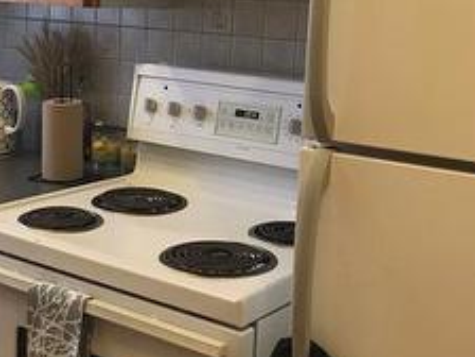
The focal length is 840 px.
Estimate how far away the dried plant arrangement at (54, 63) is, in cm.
256.4
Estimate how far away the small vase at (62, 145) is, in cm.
225.8
